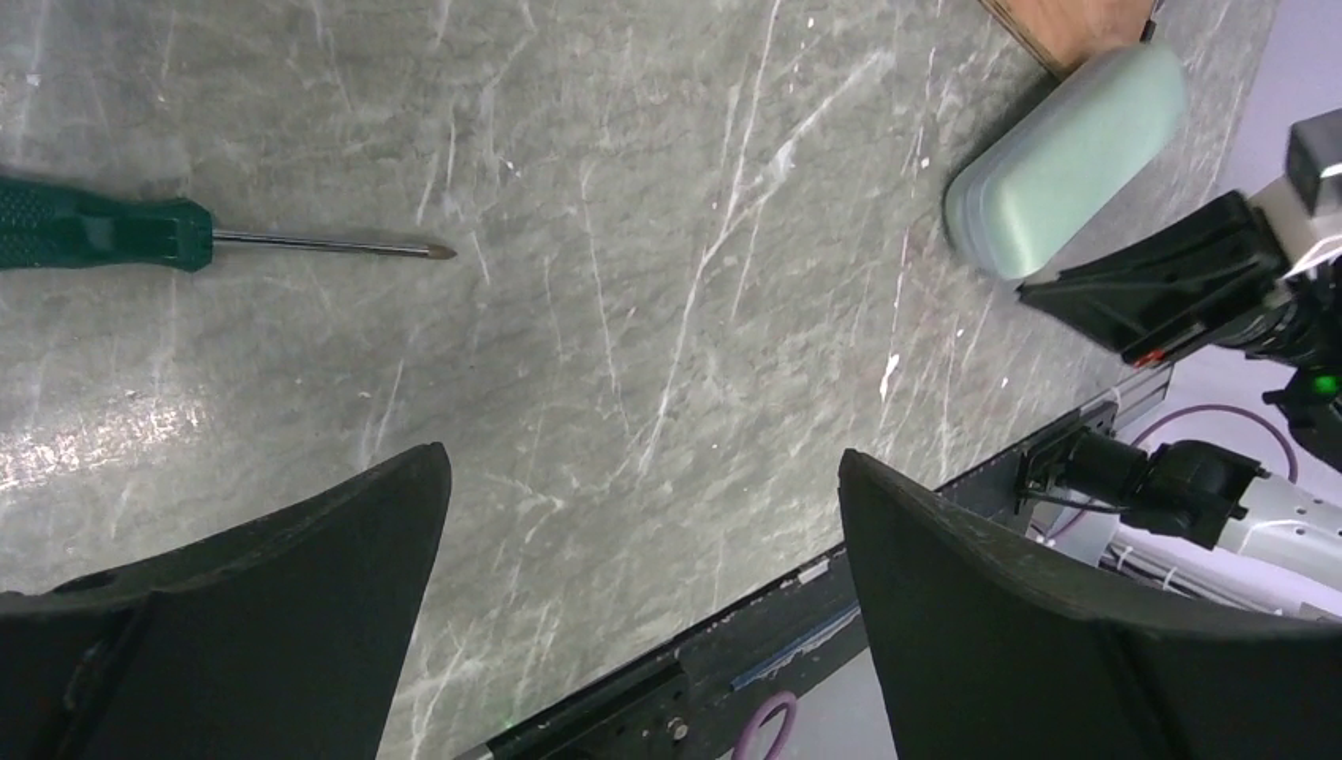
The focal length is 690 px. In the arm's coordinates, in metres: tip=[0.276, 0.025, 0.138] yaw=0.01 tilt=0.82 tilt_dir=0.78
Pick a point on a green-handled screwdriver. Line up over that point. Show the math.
Green-handled screwdriver: at (97, 236)
Spot straight below the gripper: (432, 329)
Gap right in the picture ≈ -0.087 m
Gap up in the picture ≈ 0.044 m
Picture right, in the arm's axes = (cos(yaw), sin(yaw)) = (cos(0.01), sin(0.01)) = (1.000, 0.010)
Picture up, in the arm's axes = (-sin(yaw), cos(yaw)) = (-0.010, 1.000)
Move = gap right × picture right + gap up × picture up = -0.087 × (1.000, 0.010) + 0.044 × (-0.010, 1.000) = (-0.087, 0.043) m
Goal = tip + move = (0.276, 0.025) + (-0.087, 0.043) = (0.189, 0.068) m
Distance to move = √((-0.087)² + 0.043²) = 0.097 m
Lined up already (within 0.02 m)? 0.097 ≥ 0.02, so no
